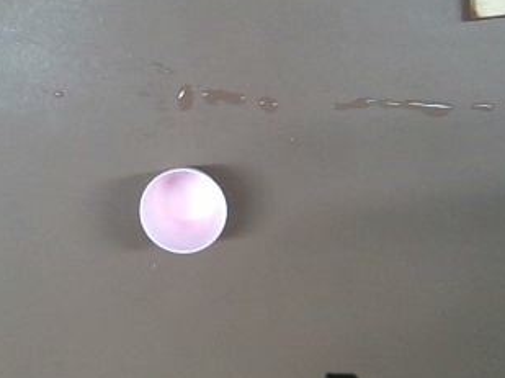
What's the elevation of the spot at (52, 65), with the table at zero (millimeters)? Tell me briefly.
It's 0mm up.

